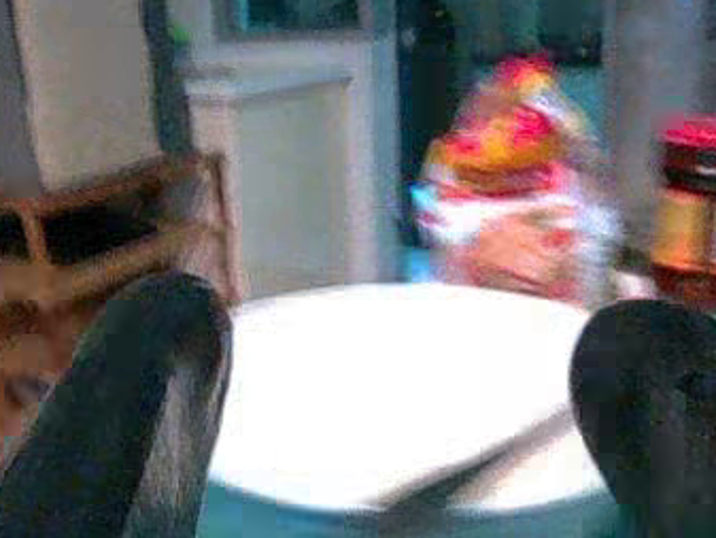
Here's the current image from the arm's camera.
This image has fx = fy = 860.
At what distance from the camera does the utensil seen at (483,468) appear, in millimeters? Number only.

214

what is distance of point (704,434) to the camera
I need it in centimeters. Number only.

7.4

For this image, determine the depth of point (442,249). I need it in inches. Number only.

20.1

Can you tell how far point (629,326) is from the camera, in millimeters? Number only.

92

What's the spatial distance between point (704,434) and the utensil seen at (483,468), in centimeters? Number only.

14.4

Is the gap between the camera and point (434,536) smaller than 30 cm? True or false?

true

